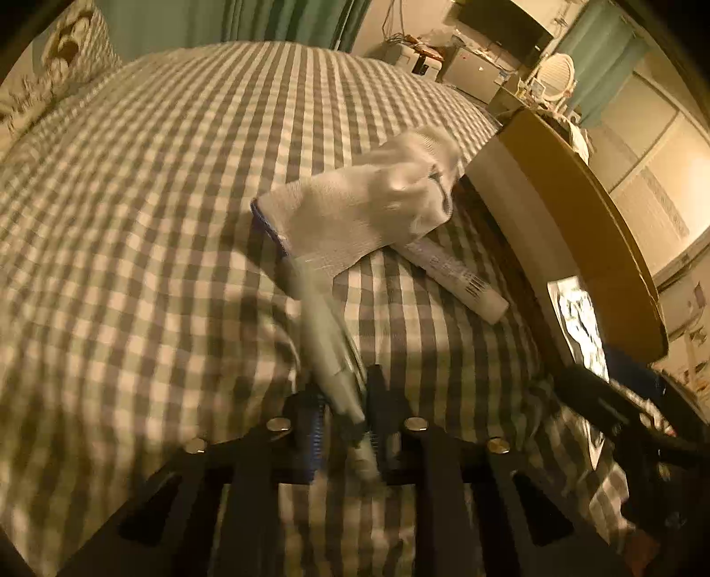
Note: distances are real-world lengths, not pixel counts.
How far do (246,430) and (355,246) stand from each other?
11.2cm

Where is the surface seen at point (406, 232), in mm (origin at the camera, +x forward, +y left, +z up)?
(145, -34, 38)

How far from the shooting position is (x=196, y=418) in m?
0.114

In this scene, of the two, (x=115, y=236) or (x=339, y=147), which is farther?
(x=339, y=147)

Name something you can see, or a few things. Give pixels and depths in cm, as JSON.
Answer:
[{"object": "white tube", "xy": [457, 275], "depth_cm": 16.6}, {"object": "checked bedcover", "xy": [155, 199], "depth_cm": 14.2}, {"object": "pale green plastic clip", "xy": [326, 341], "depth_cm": 11.3}, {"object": "white sock", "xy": [368, 213], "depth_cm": 13.8}]

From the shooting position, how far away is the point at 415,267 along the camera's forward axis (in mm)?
182

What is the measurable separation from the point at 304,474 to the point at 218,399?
0.250ft

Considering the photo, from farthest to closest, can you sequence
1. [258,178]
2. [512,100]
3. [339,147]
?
[512,100], [339,147], [258,178]

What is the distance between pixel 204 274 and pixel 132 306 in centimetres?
4.7

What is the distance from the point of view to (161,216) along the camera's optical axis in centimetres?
14.1

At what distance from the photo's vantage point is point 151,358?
0.373ft

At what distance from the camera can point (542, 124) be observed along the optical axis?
5.15 inches

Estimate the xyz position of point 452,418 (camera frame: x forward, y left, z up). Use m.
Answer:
(0.141, -0.063, -0.068)

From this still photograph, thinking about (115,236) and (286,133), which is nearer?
(115,236)

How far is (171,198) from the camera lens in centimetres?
14.7

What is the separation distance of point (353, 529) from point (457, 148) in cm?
22.8

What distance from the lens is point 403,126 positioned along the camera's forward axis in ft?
0.817

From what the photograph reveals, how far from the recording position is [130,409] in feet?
0.310
